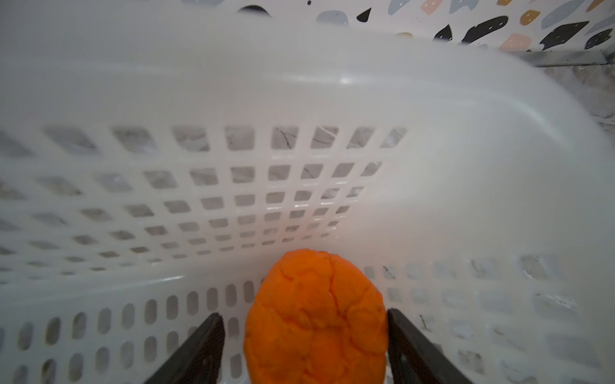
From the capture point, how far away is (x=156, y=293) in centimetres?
11.1

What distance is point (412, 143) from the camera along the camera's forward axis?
0.209 feet

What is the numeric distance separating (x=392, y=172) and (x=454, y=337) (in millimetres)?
60

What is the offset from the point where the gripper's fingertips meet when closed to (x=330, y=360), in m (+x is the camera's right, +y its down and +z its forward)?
(0.010, -0.001, -0.023)

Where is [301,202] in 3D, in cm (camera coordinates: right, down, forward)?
(-0.1, 0.0, 8.2)

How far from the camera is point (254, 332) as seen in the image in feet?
0.250

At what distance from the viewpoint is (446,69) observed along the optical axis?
0.049 metres

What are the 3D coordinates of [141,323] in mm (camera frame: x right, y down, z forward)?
(-80, 56, 106)

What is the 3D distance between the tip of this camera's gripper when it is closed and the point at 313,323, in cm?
2.3

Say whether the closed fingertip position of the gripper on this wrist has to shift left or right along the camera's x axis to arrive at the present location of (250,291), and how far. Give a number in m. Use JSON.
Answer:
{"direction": "left", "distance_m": 0.029}

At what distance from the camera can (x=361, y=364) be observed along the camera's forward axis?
73 mm

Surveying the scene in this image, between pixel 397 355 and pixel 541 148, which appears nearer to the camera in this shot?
pixel 541 148

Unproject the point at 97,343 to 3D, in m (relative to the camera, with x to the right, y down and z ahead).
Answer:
(-0.097, 0.062, 0.101)

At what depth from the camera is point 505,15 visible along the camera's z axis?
0.240 m

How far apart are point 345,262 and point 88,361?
125 millimetres

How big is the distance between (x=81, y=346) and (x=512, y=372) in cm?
17.0

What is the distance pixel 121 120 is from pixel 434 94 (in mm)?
65

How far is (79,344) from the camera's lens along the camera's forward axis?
0.099 m

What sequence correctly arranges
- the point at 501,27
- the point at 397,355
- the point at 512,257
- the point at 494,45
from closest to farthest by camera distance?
1. the point at 512,257
2. the point at 397,355
3. the point at 501,27
4. the point at 494,45

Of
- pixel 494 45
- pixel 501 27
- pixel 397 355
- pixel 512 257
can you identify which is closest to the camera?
pixel 512 257

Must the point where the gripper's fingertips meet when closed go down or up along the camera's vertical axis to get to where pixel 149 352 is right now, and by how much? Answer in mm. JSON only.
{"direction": "down", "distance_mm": 18}

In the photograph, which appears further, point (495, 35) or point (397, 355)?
point (495, 35)

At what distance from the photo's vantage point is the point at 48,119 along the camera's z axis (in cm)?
3.7

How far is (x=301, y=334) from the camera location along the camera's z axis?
0.073m

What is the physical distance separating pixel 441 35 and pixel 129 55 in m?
0.317

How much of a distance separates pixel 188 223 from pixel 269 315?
1.64 inches

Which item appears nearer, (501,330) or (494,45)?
(501,330)
